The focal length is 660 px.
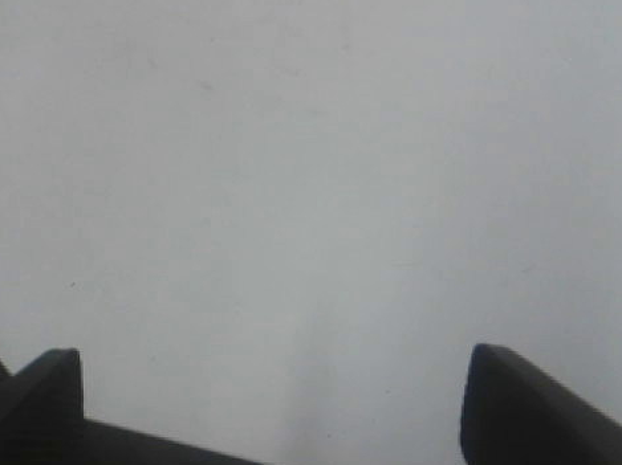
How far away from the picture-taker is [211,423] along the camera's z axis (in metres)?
0.294

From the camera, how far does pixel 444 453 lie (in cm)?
29.8

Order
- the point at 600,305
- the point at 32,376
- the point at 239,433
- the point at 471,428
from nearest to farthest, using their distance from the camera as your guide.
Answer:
the point at 32,376, the point at 471,428, the point at 239,433, the point at 600,305

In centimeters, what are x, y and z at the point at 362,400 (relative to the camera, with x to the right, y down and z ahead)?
(2.3, 7.6, 30.1)

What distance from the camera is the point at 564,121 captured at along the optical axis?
0.347 meters

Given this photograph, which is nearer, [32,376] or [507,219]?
[32,376]

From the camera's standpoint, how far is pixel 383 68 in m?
0.343

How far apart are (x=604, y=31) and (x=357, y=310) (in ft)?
0.664

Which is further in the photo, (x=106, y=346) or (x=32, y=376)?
(x=106, y=346)

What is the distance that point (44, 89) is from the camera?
32.1 cm

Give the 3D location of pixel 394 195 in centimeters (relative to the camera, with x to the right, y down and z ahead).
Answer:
(4.1, -1.8, 32.7)

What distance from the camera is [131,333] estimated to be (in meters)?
0.298

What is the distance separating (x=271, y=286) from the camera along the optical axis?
1.016 ft

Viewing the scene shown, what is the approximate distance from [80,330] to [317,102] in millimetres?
159

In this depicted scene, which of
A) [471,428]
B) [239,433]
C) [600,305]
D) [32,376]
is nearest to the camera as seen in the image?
[32,376]

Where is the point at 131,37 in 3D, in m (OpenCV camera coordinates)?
(-0.091, -0.099, 0.333)

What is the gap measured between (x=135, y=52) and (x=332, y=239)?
0.137 meters

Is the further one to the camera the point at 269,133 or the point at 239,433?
the point at 269,133

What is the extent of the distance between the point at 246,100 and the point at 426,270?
0.123m

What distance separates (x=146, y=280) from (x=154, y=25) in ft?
0.433

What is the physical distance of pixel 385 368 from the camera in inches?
12.02

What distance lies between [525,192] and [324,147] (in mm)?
102

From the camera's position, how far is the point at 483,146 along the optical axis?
33.8 cm
